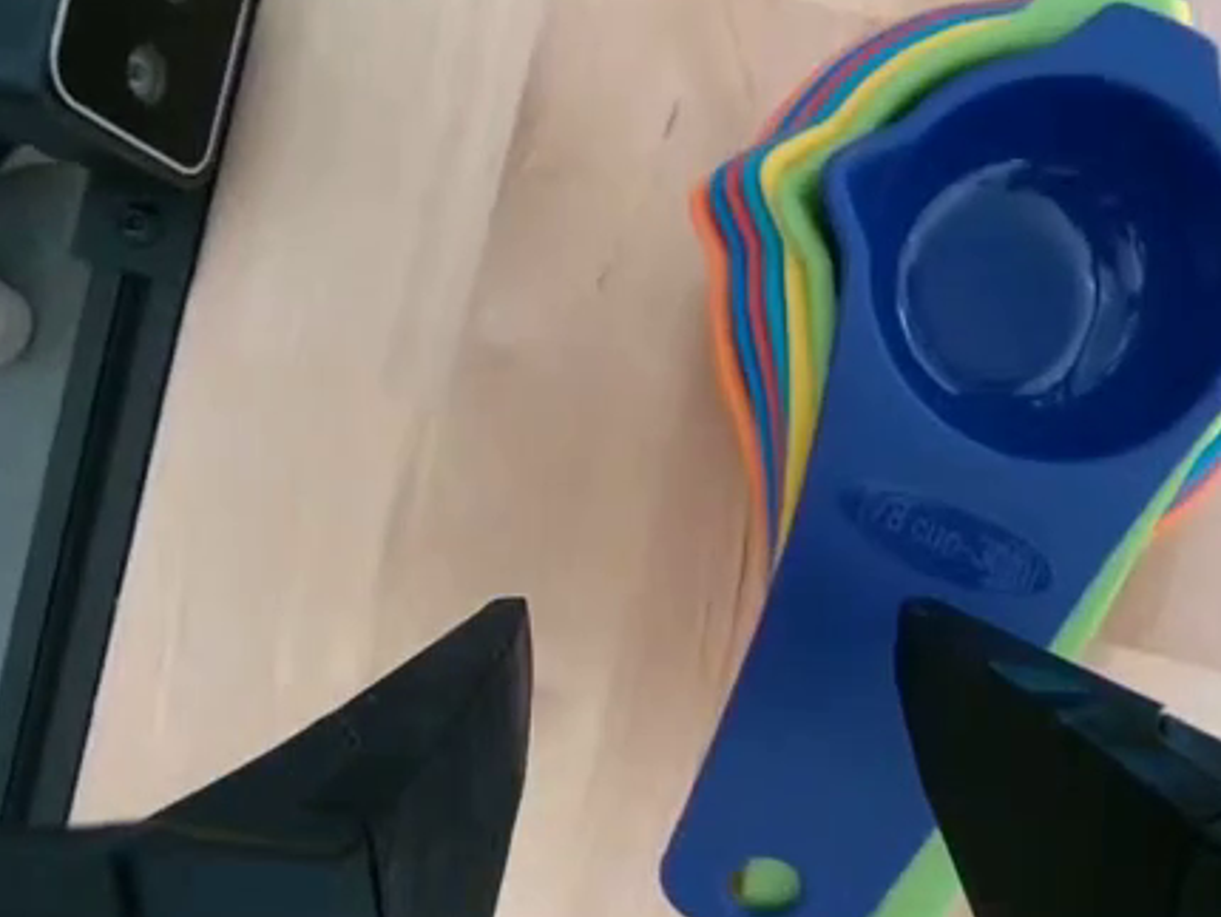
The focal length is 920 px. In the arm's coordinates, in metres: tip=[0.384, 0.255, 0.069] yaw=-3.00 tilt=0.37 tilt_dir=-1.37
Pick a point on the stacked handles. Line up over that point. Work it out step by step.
Stacked handles: at (844, 725)
Spot straight below the gripper: (702, 569)
Error right in the picture ≈ 0.016 m
Error up in the picture ≈ -0.014 m
Picture right, in the arm's axes = (cos(yaw), sin(yaw)) = (cos(-3.00), sin(-3.00)) = (-0.990, -0.141)
Picture up, in the arm's axes = (-sin(yaw), cos(yaw)) = (0.141, -0.990)
Move = error right × picture right + error up × picture up = 0.016 × (-0.990, -0.141) + (-0.014) × (0.141, -0.990) = (-0.018, 0.012) m
Goal = tip + move = (0.384, 0.255) + (-0.018, 0.012) = (0.366, 0.267) m
Length of the move = √((-0.018)² + 0.012²) = 0.022 m
Lined up before moving (within 0.02 m)? 0.022 ≥ 0.02, so no
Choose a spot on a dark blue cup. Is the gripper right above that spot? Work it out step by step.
Dark blue cup: at (1032, 242)
Spot straight below the gripper: (702, 569)
Error right in the picture ≈ 0.044 m
Error up in the picture ≈ 0.050 m
Picture right, in the arm's axes = (cos(yaw), sin(yaw)) = (cos(-3.00), sin(-3.00)) = (-0.990, -0.141)
Picture up, in the arm's axes = (-sin(yaw), cos(yaw)) = (0.141, -0.990)
Move = error right × picture right + error up × picture up = 0.044 × (-0.990, -0.141) + 0.050 × (0.141, -0.990) = (-0.037, -0.056) m
Goal = tip + move = (0.384, 0.255) + (-0.037, -0.056) = (0.347, 0.199) m
Length of the move = √((-0.037)² + (-0.056)²) = 0.067 m
Lined up (within 0.02 m)? 0.067 ≥ 0.02, so no
